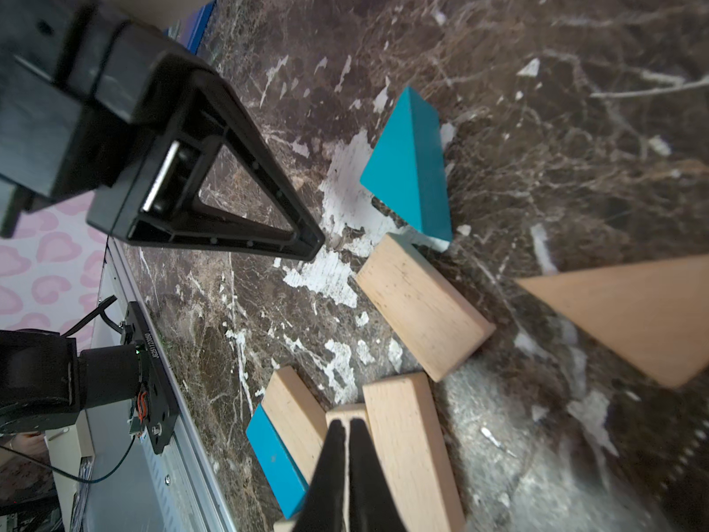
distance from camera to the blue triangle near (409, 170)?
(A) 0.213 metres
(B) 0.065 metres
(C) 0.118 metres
C
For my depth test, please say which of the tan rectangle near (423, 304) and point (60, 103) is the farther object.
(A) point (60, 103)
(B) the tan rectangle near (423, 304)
B
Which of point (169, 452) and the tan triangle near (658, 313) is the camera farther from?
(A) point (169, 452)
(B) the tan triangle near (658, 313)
A
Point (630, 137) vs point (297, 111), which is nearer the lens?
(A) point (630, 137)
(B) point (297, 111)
A
